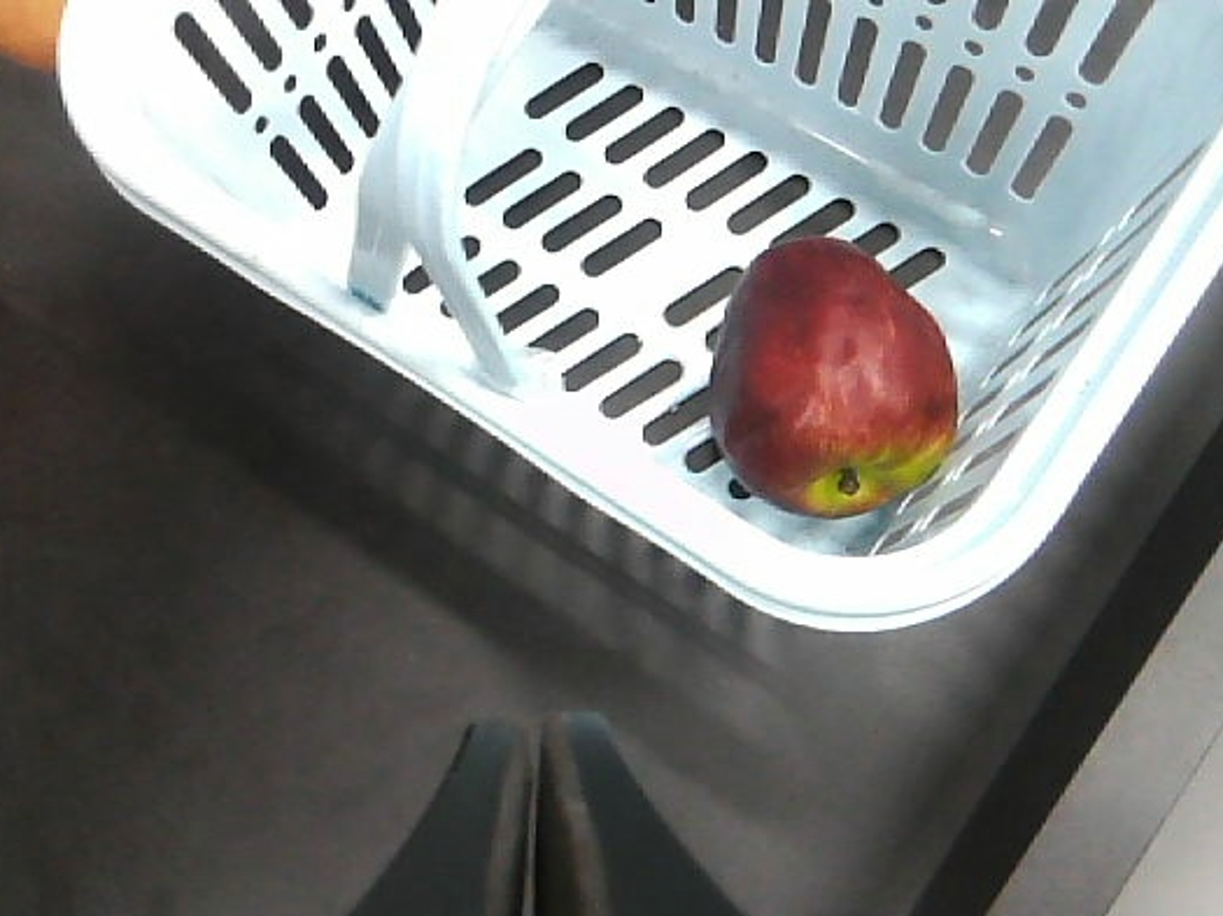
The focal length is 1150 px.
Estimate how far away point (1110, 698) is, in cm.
32.2
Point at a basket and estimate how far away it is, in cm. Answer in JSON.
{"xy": [522, 196], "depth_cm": 42.8}
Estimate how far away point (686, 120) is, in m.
0.426
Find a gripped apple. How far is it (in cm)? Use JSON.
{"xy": [832, 371], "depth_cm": 32.0}
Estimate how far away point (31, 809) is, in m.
0.413
